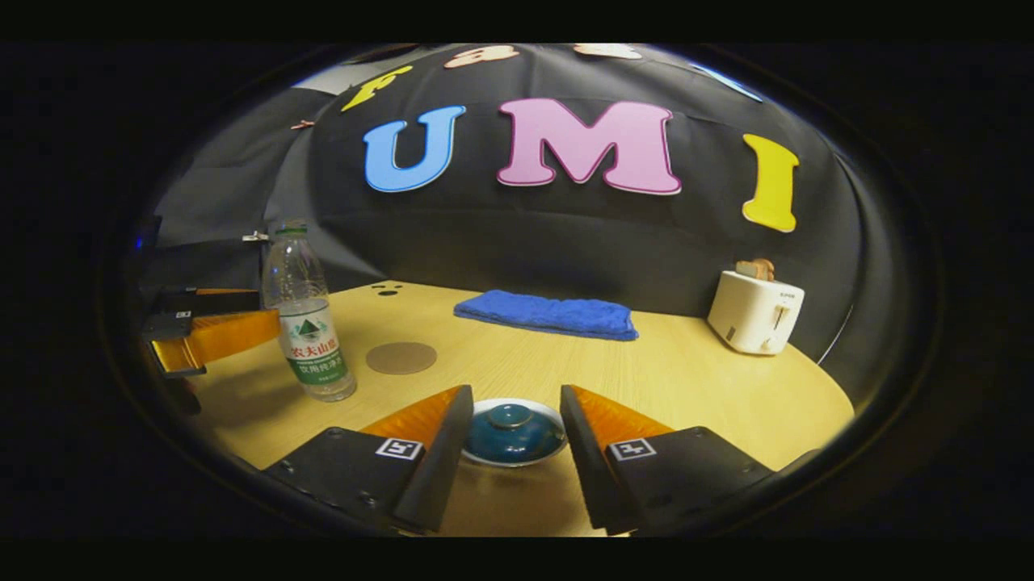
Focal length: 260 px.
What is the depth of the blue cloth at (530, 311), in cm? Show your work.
True size ≈ 36.0 cm
Endpoints: (457, 304), (631, 322)
Size in pixels = √((631 - 457)² + (322 - 304)²) = 175 px
Depth = focal length × true size / size in pixels = 260 × 36.0 / 175 = 53.5 cm
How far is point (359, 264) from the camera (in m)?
0.750
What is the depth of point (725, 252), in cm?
45.8
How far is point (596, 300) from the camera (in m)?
0.611
